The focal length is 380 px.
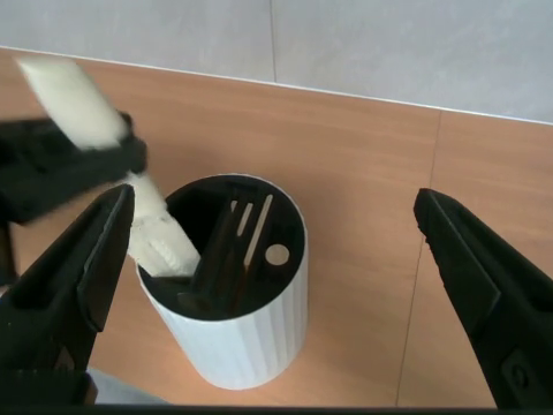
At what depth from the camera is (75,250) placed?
94 mm

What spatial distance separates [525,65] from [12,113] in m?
1.034

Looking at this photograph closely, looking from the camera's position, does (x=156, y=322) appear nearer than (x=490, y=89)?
Yes

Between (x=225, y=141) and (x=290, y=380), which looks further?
(x=225, y=141)

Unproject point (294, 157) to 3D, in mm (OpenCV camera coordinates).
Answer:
(30, -89, 680)

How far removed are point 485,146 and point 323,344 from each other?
0.441 meters

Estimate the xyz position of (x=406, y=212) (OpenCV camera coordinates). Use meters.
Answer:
(0.193, 0.008, 0.580)

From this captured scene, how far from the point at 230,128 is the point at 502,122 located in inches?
18.73

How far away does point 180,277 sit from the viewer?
12.44 inches

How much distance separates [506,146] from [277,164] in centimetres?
38.4

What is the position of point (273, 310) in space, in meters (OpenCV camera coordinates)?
(-0.003, 0.087, 0.317)

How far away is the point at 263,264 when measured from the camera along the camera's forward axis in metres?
0.321

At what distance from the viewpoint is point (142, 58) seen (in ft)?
2.718

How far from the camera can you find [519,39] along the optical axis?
564mm

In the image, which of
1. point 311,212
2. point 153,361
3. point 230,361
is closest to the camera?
point 230,361

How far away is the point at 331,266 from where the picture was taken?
1.749 ft

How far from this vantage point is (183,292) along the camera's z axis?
12.00 inches

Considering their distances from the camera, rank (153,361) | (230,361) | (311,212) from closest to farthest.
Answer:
(230,361) → (153,361) → (311,212)

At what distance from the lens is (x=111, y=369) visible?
1.500 ft

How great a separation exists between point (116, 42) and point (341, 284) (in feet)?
2.343

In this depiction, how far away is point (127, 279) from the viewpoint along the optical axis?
20.91 inches

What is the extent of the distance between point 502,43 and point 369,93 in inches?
8.44
